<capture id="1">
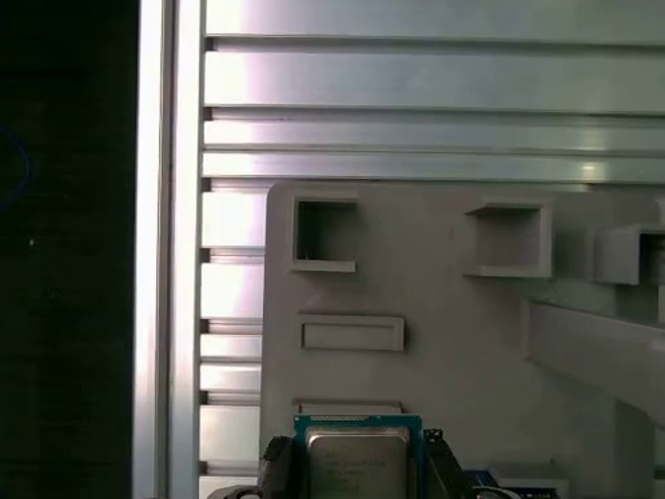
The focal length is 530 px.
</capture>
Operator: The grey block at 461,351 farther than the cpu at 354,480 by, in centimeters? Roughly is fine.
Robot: 14
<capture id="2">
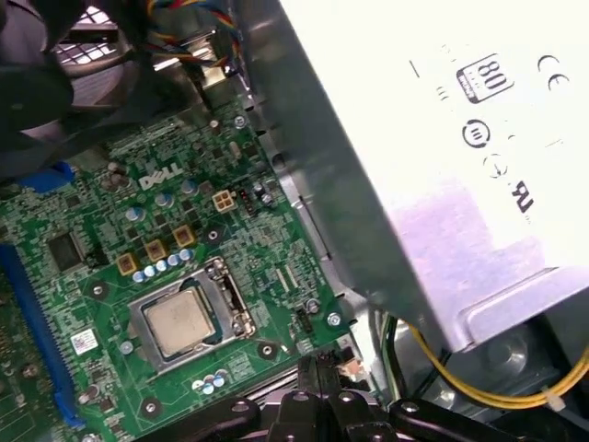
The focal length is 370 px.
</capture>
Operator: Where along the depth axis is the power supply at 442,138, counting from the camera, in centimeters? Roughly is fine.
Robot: 8
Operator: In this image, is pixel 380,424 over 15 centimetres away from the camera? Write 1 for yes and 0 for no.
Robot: 0
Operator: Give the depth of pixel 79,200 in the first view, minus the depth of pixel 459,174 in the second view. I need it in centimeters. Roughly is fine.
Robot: 105
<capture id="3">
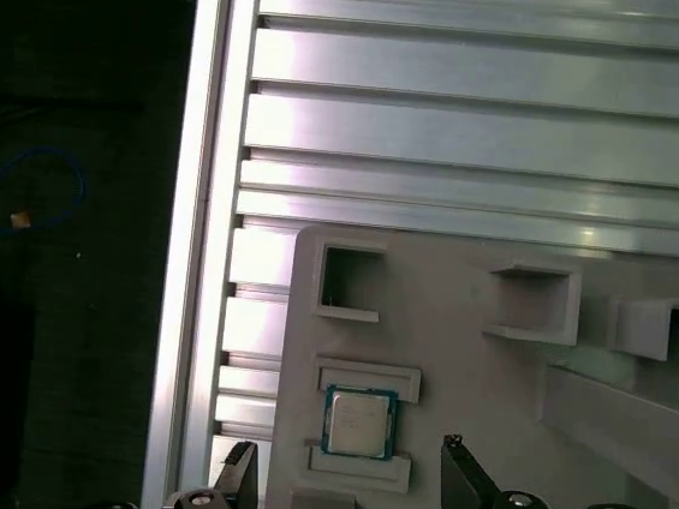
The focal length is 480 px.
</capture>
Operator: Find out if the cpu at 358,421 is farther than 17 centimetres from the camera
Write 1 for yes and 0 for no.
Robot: 1
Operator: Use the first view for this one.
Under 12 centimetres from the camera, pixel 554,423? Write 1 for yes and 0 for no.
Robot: 0
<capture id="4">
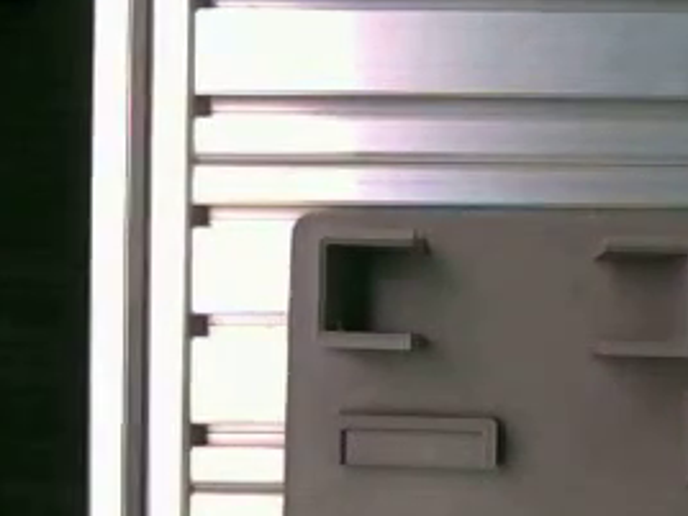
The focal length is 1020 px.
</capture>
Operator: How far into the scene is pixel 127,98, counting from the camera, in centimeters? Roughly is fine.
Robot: 39
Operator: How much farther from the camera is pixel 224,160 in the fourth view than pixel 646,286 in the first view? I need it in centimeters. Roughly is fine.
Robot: 9
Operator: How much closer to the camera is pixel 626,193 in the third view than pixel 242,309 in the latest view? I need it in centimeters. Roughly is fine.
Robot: 10
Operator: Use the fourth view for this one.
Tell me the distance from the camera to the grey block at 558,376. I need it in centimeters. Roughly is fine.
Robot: 35
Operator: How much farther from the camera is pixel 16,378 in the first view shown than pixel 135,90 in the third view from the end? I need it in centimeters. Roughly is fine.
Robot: 96
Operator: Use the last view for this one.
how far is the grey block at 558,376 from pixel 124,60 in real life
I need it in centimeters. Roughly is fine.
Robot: 19
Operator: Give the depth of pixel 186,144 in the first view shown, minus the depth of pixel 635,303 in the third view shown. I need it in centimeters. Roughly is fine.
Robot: 5
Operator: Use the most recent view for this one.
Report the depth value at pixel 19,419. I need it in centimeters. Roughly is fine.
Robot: 127
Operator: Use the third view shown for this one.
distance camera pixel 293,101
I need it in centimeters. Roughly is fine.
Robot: 28
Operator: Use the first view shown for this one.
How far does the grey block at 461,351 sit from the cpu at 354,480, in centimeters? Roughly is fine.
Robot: 16
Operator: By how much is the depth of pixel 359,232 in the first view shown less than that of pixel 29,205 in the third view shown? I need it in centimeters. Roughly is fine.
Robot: 85
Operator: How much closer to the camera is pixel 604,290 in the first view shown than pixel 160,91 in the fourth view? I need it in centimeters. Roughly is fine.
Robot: 10
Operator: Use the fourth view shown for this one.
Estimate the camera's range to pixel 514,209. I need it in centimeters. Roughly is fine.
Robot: 37
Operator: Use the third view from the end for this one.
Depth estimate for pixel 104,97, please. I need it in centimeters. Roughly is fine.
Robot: 16
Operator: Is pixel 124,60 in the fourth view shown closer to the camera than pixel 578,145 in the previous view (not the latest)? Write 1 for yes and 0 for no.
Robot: 0
